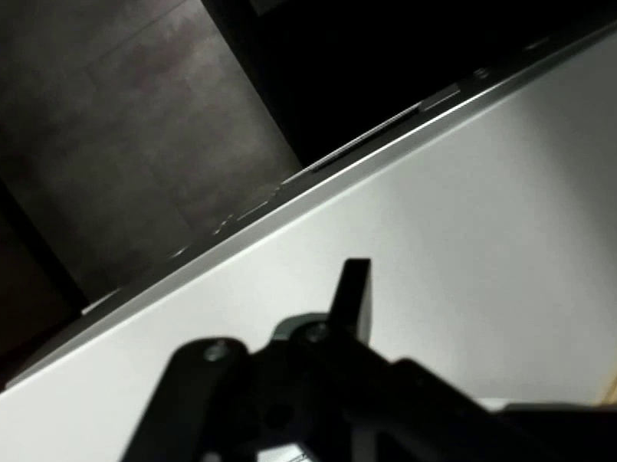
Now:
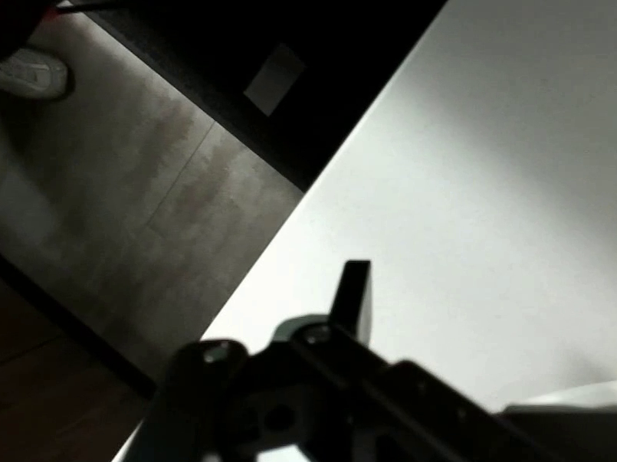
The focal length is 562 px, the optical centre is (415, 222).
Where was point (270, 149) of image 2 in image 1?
[246, 46]
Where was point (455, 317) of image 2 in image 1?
[460, 314]
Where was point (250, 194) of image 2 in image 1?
[207, 81]
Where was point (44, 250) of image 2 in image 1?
out of view
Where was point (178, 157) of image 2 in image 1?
[142, 13]
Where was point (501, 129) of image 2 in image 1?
[558, 184]
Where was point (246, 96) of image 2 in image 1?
out of view
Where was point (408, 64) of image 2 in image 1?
[507, 102]
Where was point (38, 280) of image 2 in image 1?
out of view
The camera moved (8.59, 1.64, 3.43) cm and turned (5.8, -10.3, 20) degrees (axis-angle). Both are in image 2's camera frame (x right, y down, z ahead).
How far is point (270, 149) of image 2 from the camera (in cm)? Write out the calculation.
Same point in image 1: (246, 46)
Lens distortion: small
With the camera's turn undone = (246, 46) rotated by (-5.8, 10.3, -20) degrees = (315, 159)
Disparity in x = 315 - 270 = 45 px
Pixels from centre = 315 - 415 = -100 px
Depth = (focal length * move right - pixels from centre * move ahead) / disparity = (562 * 8.59 - (-100) * 3.43) / 45 = (4827.58 - (-343)) / 45 = 5170.58 / 45 = 114.9 cm
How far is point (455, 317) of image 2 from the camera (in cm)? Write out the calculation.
Same point in image 1: (460, 314)
Lens distortion: small
With the camera's turn undone = (460, 314) rotated by (-5.8, 10.3, -20) degrees = (606, 337)
Disparity in x = 606 - 455 = 151 px
Pixels from centre = 606 - 415 = 191 px
Depth = (focal length * move right - pixels from centre * move ahead) / disparity = (562 * 8.59 - 191 * 3.43) / 151 = (4827.58 - 655.13) / 151 = 4172.45 / 151 = 27.6 cm
